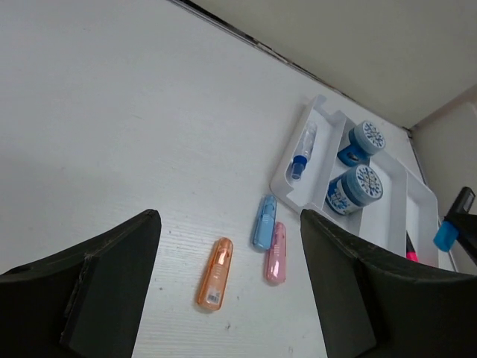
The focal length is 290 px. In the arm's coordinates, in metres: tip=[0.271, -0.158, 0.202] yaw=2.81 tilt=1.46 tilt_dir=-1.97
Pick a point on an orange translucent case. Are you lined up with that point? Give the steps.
Orange translucent case: at (211, 294)
Spot straight below the gripper: (136, 287)
Error right in the picture ~ 0.077 m
Error up in the picture ~ -0.002 m
Picture right, in the arm's axes = (cos(yaw), sin(yaw)) = (cos(2.81), sin(2.81)) = (-0.946, 0.326)
Picture up, in the arm's axes = (-sin(yaw), cos(yaw)) = (-0.326, -0.946)
Move = error right * picture right + error up * picture up = 0.077 * (-0.946, 0.326) + (-0.002) * (-0.326, -0.946) = (-0.072, 0.027) m
New position = tip + move = (0.271, -0.158) + (-0.072, 0.027) = (0.199, -0.131) m
Distance to move = sqrt((-0.072)**2 + 0.027**2) = 0.077 m
Lined up (within 0.02 m)? 0.077 >= 0.02, so no
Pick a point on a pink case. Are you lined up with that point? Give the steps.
Pink case: at (276, 266)
Spot straight below the gripper: (136, 287)
Error right in the picture ~ 0.167 m
Error up in the picture ~ 0.041 m
Picture right, in the arm's axes = (cos(yaw), sin(yaw)) = (cos(2.81), sin(2.81)) = (-0.946, 0.326)
Picture up, in the arm's axes = (-sin(yaw), cos(yaw)) = (-0.326, -0.946)
Move = error right * picture right + error up * picture up = 0.167 * (-0.946, 0.326) + 0.041 * (-0.326, -0.946) = (-0.171, 0.016) m
New position = tip + move = (0.271, -0.158) + (-0.171, 0.016) = (0.100, -0.142) m
Distance to move = sqrt((-0.171)**2 + 0.016**2) = 0.172 m
Lined up (within 0.02 m)? 0.172 >= 0.02, so no
